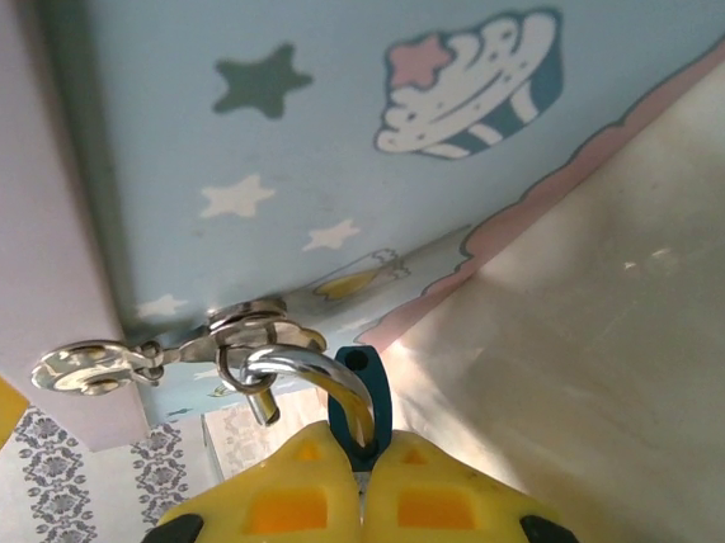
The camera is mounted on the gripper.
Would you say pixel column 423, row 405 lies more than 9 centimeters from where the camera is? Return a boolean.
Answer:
True
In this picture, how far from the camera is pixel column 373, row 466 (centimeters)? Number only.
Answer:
7.7
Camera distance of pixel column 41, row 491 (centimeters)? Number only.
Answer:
66.6
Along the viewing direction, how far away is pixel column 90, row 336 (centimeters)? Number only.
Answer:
6.7
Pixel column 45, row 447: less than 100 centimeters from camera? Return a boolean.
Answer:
True
